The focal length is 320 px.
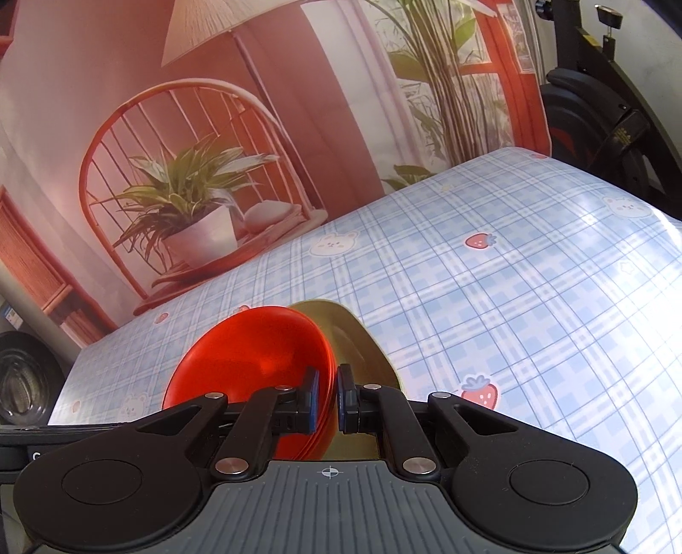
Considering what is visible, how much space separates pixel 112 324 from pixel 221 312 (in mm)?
454

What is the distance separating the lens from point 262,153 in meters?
0.49

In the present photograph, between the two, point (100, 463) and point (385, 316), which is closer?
point (100, 463)

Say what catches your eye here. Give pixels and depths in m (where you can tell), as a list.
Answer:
- gold plate (354, 336): 0.196 m
- washing machine drum (21, 384)

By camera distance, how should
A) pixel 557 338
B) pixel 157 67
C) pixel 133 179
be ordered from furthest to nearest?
pixel 133 179, pixel 157 67, pixel 557 338

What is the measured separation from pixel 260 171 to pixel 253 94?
0.14 metres

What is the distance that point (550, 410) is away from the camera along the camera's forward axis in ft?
0.50

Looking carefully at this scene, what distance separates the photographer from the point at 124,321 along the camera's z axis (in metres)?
0.65

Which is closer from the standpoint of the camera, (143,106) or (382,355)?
(382,355)

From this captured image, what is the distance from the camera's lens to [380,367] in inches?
6.52

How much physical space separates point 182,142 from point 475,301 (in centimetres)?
48.8

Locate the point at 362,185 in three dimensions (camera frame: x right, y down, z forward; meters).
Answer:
(0.065, -0.204, 0.554)

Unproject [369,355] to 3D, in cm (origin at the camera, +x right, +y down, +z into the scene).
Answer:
(2.4, 3.2, 17.6)

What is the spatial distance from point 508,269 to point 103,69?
2.100 ft

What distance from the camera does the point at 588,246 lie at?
21.6cm

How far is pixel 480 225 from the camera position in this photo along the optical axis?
30.1cm

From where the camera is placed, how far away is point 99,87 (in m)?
0.34

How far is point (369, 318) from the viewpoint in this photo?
28.0 centimetres
